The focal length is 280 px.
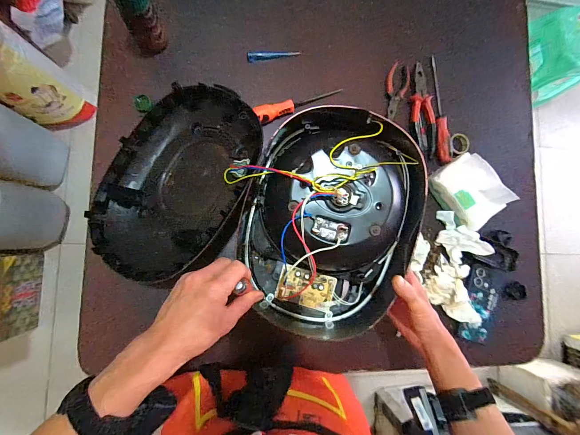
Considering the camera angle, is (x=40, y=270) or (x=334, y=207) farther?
(x=40, y=270)

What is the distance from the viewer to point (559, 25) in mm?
1187

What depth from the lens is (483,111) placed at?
2.478 feet

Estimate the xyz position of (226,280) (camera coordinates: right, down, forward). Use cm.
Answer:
(-7.3, 7.3, 32.7)

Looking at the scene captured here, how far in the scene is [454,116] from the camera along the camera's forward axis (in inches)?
31.95

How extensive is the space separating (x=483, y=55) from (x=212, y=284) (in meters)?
0.872

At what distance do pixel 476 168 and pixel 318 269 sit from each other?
1.215ft

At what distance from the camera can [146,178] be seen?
54.4 cm

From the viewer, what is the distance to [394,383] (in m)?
1.284

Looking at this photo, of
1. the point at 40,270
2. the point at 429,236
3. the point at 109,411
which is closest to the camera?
the point at 109,411

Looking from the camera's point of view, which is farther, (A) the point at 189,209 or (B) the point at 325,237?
(A) the point at 189,209

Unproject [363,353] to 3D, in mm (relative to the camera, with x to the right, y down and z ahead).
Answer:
(151, 278, 581)

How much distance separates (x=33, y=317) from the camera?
1117mm

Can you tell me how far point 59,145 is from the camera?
1211 mm

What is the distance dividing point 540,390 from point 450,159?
126.0cm

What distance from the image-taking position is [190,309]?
311 mm

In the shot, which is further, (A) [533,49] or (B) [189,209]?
(A) [533,49]

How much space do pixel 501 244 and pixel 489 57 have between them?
0.483m

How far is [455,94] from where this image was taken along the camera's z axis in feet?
2.635

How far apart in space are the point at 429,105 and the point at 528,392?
1382 millimetres

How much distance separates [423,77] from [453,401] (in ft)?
2.027

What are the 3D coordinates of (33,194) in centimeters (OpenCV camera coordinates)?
(-98.1, -8.9, 108.9)

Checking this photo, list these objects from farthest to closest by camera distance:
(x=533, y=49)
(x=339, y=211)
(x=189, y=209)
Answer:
(x=533, y=49) > (x=189, y=209) > (x=339, y=211)
